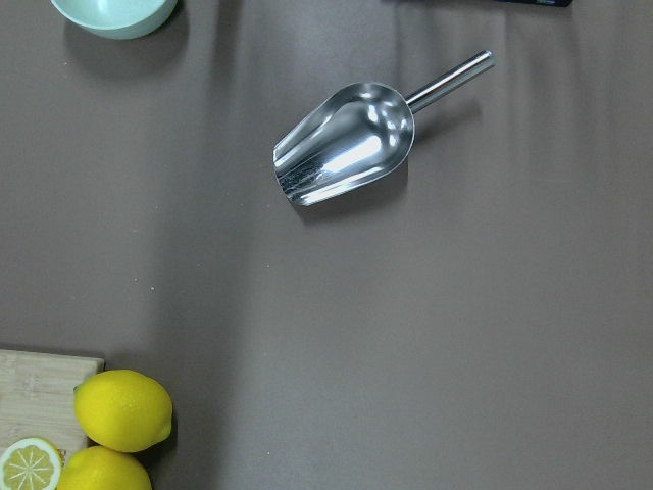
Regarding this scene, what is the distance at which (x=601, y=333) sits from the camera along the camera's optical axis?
0.473 m

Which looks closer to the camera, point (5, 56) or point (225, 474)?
point (225, 474)

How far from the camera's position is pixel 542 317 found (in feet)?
1.557

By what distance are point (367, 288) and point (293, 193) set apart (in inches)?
4.79

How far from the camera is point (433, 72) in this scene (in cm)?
50.8

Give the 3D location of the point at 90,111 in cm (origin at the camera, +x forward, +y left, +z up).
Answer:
(50.1, 25.2, 14.0)

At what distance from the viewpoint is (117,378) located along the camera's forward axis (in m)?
0.423

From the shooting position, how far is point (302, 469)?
1.492 feet

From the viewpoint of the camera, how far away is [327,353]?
46.9 cm

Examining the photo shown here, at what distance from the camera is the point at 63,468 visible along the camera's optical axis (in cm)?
43.7

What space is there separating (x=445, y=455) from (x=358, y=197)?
0.268 metres

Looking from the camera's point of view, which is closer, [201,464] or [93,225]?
[201,464]

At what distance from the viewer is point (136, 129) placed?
498 mm

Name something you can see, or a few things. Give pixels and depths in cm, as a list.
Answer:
- metal scoop (347, 143): 46.6 cm

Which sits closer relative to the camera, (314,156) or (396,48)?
(314,156)

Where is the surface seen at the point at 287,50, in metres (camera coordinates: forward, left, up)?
(0.511, 0.044, 0.209)

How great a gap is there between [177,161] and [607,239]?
0.453 m

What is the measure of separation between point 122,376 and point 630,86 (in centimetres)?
59.3
